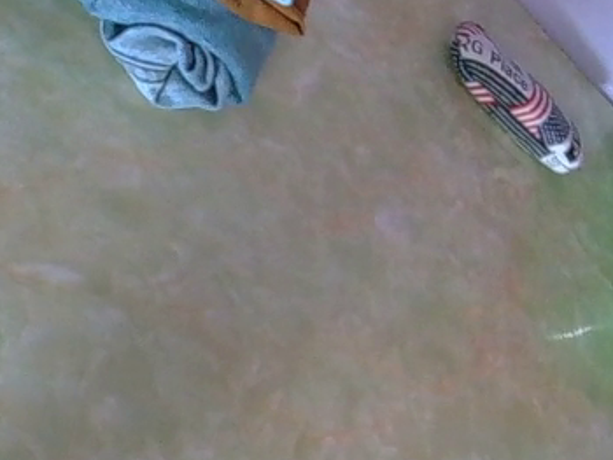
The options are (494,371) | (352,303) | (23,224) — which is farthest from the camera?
(494,371)

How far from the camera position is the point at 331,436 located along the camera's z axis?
0.36 metres

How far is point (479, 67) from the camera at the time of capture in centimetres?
51.0

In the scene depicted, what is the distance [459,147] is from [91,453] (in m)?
0.35

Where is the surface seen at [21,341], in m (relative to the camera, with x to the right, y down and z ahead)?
(-0.113, 0.045, 0.268)

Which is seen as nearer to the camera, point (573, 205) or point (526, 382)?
point (526, 382)

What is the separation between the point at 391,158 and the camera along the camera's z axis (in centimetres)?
45.6

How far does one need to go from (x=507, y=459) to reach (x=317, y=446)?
0.17 metres

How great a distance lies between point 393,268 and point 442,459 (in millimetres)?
119

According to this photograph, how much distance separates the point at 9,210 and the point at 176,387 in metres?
0.10

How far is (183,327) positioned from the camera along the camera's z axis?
0.32 m

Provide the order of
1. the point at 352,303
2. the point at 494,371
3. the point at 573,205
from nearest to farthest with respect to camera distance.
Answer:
the point at 352,303
the point at 494,371
the point at 573,205

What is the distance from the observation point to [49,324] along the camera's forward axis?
0.28m

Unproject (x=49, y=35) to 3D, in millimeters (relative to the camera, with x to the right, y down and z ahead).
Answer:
(-117, -89, 315)

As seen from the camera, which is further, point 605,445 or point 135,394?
point 605,445

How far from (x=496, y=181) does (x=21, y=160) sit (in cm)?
36.3

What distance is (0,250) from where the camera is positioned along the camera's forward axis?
0.27 meters

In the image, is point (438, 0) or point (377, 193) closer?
point (377, 193)

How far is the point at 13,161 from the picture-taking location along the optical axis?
0.29m

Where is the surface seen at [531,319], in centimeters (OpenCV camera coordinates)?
(16.8, 6.7, 51.6)

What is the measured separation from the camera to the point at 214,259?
1.117 feet

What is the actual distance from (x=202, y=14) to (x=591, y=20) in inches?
18.37

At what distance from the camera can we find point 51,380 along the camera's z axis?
0.27 m
